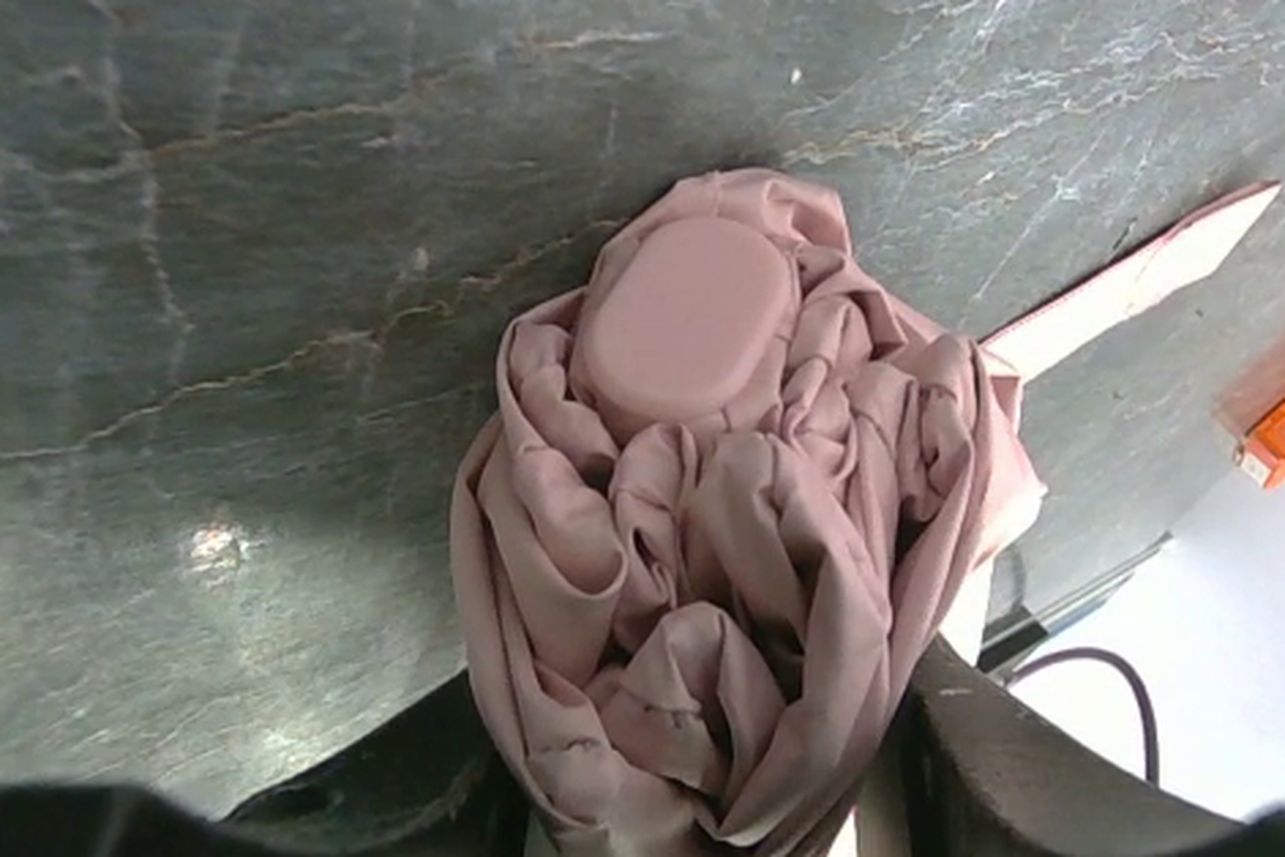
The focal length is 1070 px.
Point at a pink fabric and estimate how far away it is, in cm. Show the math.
Position in the image: (705, 601)
Edge pixels: (535, 804), (864, 273)
Size in pixels = sqrt((864 - 535)**2 + (804 - 273)**2) = 625 px
Actual size ~ 5.7 cm
Distance = focal length * actual size / size in pixels = 1070 * 5.7 / 625 = 9.8 cm
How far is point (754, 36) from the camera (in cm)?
9.3
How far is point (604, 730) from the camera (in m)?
0.09
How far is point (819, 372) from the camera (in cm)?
9.7
